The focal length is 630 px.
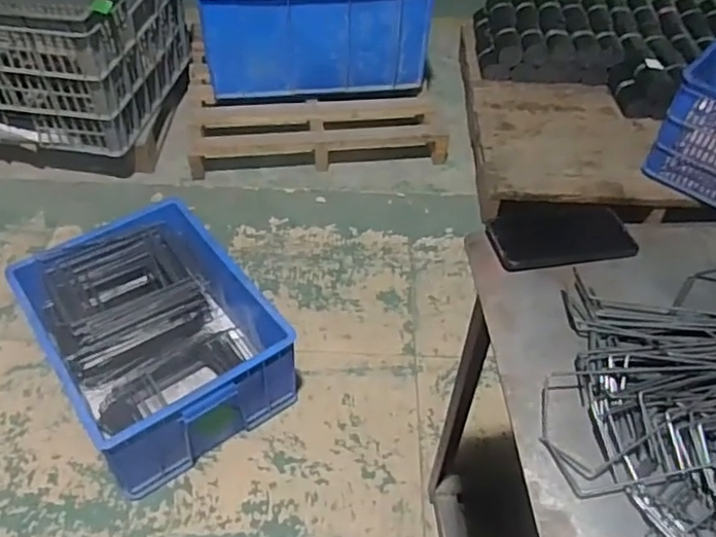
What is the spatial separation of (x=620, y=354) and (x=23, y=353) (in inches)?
53.91

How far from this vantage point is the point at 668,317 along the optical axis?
0.66 metres

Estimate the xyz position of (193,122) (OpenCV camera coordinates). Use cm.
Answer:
(-51.3, -45.5, 196.4)

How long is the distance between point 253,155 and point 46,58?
0.61 metres

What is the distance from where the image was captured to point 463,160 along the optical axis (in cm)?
197.4

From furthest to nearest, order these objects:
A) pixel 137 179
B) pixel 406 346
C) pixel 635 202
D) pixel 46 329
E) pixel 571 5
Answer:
pixel 571 5, pixel 137 179, pixel 635 202, pixel 406 346, pixel 46 329

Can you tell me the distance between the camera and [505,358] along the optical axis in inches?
24.93

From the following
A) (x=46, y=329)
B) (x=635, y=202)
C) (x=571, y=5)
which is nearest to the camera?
(x=46, y=329)

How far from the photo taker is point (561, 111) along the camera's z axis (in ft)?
6.38

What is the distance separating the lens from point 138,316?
1.43 m

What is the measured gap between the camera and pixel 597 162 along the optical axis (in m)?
1.84

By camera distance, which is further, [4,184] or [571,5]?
[571,5]

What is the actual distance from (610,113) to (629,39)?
10.40 inches

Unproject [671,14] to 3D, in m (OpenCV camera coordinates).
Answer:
(1.067, -0.865, 2.188)

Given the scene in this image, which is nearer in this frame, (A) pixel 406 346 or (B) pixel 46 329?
(B) pixel 46 329

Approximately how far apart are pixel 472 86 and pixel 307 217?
74.0 cm

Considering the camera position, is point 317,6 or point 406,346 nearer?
point 406,346

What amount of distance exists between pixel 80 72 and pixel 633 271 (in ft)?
4.81

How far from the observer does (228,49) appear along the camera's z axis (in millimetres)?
1882

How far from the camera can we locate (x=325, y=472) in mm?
1288

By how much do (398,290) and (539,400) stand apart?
3.416 feet

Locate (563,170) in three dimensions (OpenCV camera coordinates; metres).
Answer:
(0.585, -0.281, 1.823)

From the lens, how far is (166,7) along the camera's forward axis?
1904 mm
